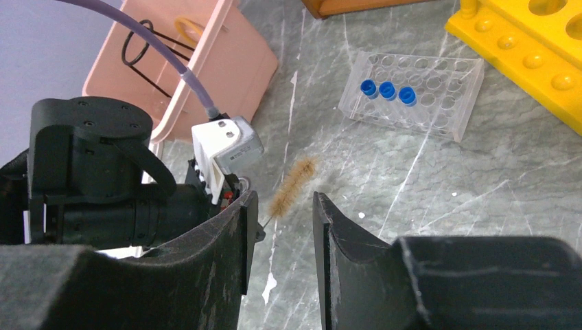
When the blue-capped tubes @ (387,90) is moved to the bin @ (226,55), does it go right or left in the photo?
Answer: left
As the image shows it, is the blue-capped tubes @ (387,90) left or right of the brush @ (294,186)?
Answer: right
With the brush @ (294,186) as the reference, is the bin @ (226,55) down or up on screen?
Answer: up
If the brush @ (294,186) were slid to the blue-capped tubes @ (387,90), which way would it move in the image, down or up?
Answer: up
